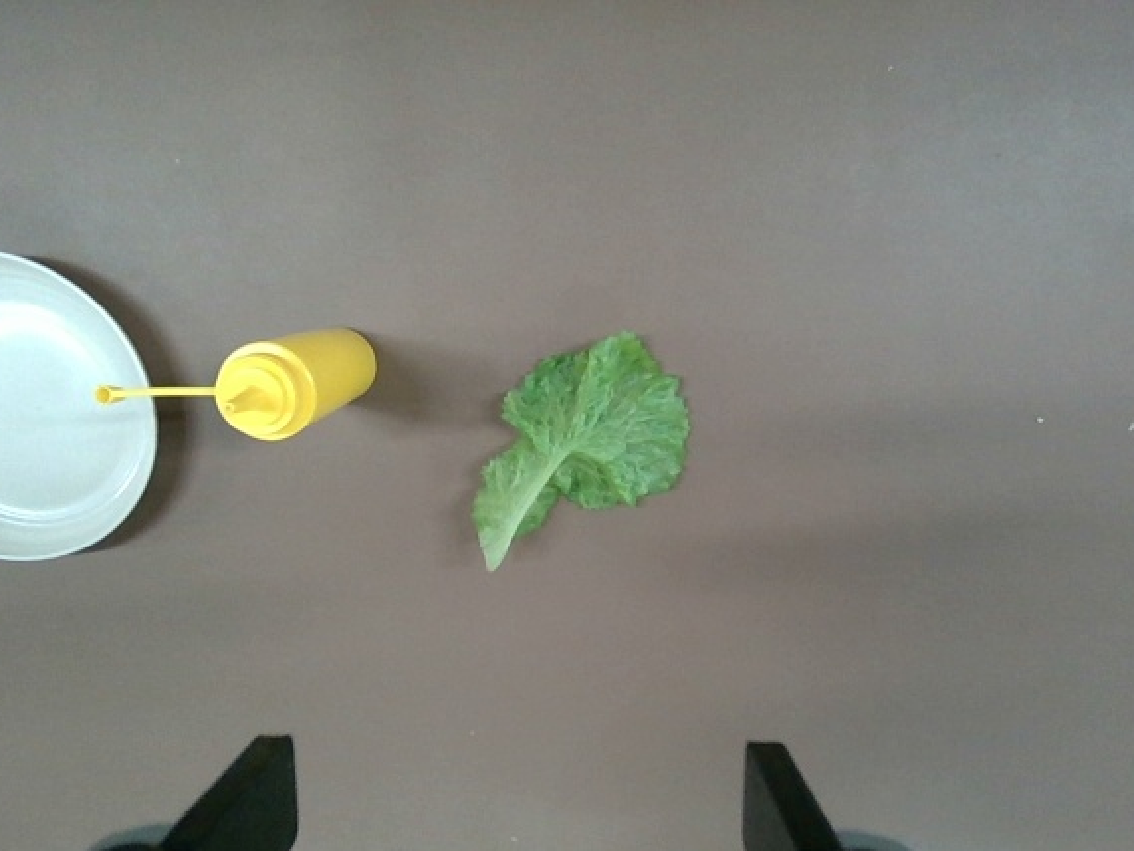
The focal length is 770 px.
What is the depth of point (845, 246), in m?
0.49
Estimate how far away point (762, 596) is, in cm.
54.7
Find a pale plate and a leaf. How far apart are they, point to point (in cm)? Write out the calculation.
Pale plate: pixel (46, 467), depth ≈ 50.9 cm
Leaf: pixel (597, 415), depth ≈ 49.7 cm
Difference in the image plane ≈ 37.0 cm
Depth difference = 50.9 − 49.7 = 1.2 cm
Total distance = √(difference in the image plane² + depth difference²) = √(37.0² + 1.2²) = 37.0 cm
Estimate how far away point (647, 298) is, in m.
0.50
